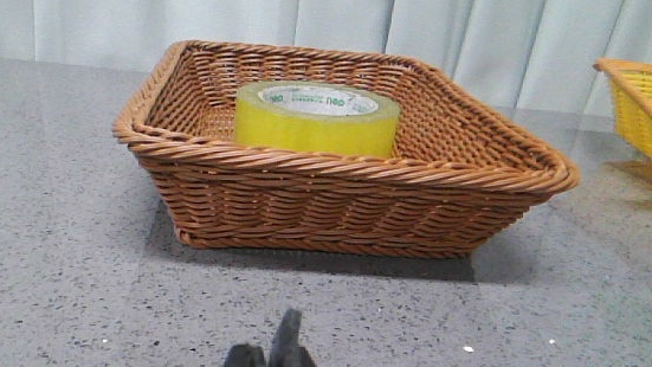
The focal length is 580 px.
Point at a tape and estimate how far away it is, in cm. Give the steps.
Location: (317, 116)
Opposite edges: (236, 111), (396, 125)
Size in the image = √((396 - 236)² + (125 - 111)²) = 161 px
Physical size ≈ 10.4 cm
Depth = focal length · physical size / size in the image = 580 · 10.4 / 161 = 37.5 cm
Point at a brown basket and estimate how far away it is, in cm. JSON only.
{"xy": [344, 175], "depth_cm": 27.2}
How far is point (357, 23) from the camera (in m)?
0.71
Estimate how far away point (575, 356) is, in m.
0.27
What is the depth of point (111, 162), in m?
0.43
